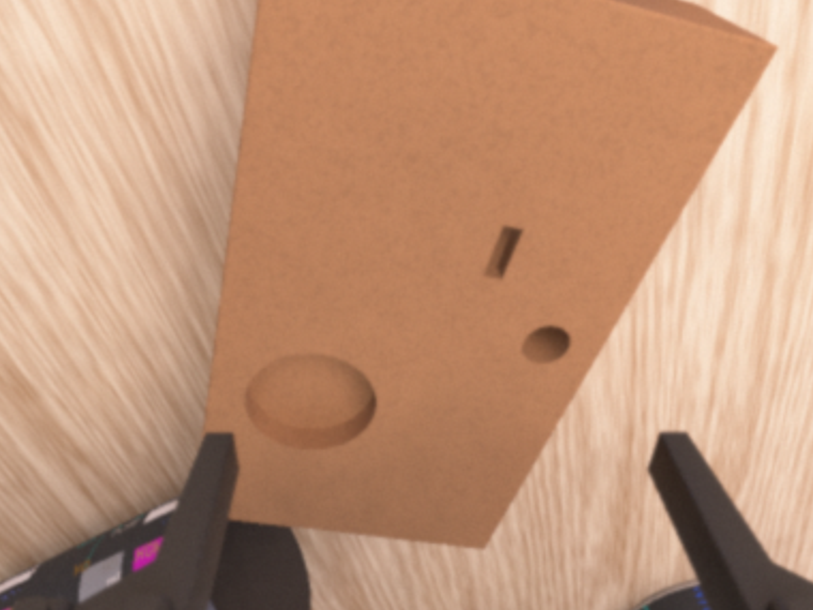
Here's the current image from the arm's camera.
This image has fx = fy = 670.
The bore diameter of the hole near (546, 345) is 1.1 cm.
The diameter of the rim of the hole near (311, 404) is 3.3 cm.
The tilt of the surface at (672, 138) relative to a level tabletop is 0°.
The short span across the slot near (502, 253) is 0.4 cm.
